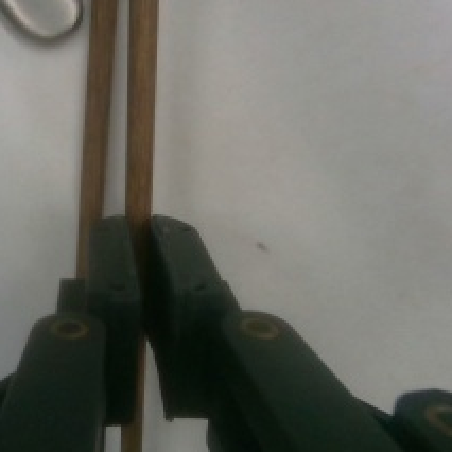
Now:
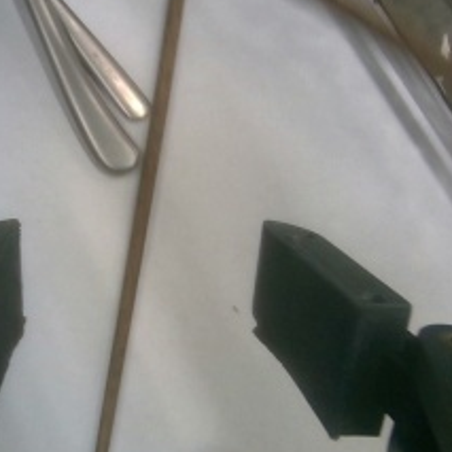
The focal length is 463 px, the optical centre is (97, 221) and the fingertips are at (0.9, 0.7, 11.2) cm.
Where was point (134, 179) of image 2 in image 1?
[81, 45]
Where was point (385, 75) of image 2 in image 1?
out of view
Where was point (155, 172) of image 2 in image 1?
[114, 28]
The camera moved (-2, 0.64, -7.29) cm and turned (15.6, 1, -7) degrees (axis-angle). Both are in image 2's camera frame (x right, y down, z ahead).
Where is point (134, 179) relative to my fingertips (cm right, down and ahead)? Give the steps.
In image 1: (81, 45)
Lens distortion: small
Corrected for the turn = (81, 45) rotated by (-15.6, -1, 7) degrees = (87, 177)
Shift in x = 87 − 134 = -47 px
Pixels from centre = 87 − 97 = -10 px
Depth = (focal length × move right − pixels from centre × move ahead) ÷ shift = (463 × (-2) − (-10) × (-7.29)) ÷ (-47) = (-926 − 72.9) ÷ (-47) = -998.9 ÷ (-47) = 21.3 cm
Right of the camera = (x − centre x) × depth ÷ focal length = (134 − 97) × 21.3 ÷ 463 = 1.7 cm
Down from the camera = (y − centre y) × depth ÷ focal length = (179 − 221) × 21.3 ÷ 463 = -1.9 cm
From the fingertips = (right, down, depth) − fingertips = (1.7, -1.9, 21.3) − (0.9, 0.7, 11.2) = (0.8, -2.6, 10.1) cm
Is that point where the fingertips would close? no
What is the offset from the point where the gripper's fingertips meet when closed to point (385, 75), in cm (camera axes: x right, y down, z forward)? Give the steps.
In image 1: out of view, so can't triangulate
Depth ≈ 21.8 cm
Right of the camera ≈ 13.7 cm
Down from the camera ≈ -7.0 cm
From the fingertips = (right, down, depth) − fingertips = (13.7, -7.0, 21.8) − (0.9, 0.7, 11.2) = (12.8, -7.7, 10.6) cm
Is that point where the fingertips would close? no
